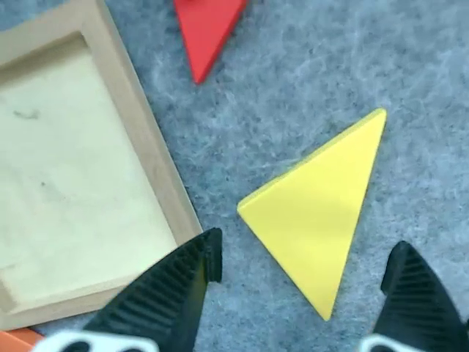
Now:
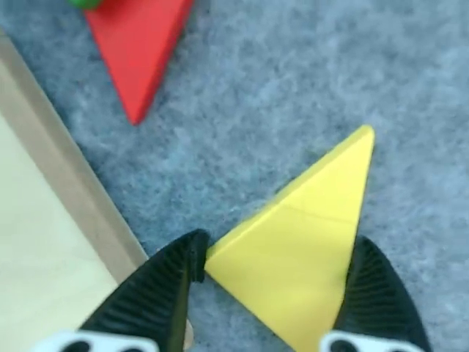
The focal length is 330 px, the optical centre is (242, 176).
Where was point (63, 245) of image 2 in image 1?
[120, 182]
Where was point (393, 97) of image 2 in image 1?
[401, 83]
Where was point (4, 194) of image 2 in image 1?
[79, 134]
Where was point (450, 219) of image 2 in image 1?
[441, 192]
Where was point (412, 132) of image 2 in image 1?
[415, 113]
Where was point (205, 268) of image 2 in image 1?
[235, 210]
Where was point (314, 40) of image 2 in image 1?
[343, 31]
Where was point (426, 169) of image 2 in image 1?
[424, 146]
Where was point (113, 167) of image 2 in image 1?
[172, 120]
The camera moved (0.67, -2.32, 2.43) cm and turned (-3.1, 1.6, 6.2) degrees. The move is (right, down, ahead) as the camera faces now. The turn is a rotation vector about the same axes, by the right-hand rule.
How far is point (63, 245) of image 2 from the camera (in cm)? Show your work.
Match in image 1: (120, 182)
Lens distortion: small
Corrected for the turn = (120, 182) rotated by (3.1, -1.6, -6.2) degrees = (110, 178)
Shift in y = 178 - 245 = -67 px
Pixels from centre = 178 - 176 = 2 px
Depth = (focal length × move down - pixels from centre × move ahead) / shift = (330 × (-2.32) - 2 × 2.43) / (-67) = (-765.6 - 4.86) / (-67) = -770.46 / (-67) = 11.5 cm
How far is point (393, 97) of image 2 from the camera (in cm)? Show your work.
Match in image 1: (401, 83)
Lens distortion: small
Corrected for the turn = (401, 83) rotated by (3.1, -1.6, -6.2) degrees = (381, 48)
Shift in y = 48 - 97 = -49 px
Pixels from centre = 48 - 176 = -128 px
Depth = (focal length × move down - pixels from centre × move ahead) / shift = (330 × (-2.32) - (-128) × 2.43) / (-49) = (-765.6 - (-311.04)) / (-49) = -454.56 / (-49) = 9.3 cm
